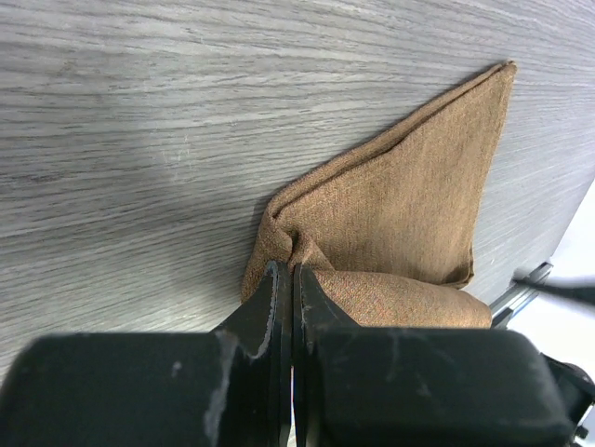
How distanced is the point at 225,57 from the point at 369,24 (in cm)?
6.4

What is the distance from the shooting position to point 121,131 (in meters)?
0.10

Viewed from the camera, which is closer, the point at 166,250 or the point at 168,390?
the point at 168,390

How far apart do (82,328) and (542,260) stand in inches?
27.76

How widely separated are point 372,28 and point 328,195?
0.225 feet

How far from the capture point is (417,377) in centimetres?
3.1

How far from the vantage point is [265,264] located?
0.499 feet

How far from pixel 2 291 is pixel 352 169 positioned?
0.436ft

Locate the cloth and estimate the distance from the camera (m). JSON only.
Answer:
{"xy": [409, 196], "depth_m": 0.210}

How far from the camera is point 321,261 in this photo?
0.17 meters

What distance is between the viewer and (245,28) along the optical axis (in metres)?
0.11

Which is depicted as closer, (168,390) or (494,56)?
(168,390)

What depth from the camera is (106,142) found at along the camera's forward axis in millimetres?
98

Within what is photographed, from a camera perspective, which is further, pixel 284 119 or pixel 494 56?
pixel 494 56

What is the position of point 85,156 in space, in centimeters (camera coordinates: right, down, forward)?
(-5.7, -1.8, 9.6)

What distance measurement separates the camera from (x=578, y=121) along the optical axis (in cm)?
38.8

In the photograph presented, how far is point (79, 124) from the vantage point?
0.09m

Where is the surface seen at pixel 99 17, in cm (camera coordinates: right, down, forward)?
(-4.7, -4.9, 8.5)
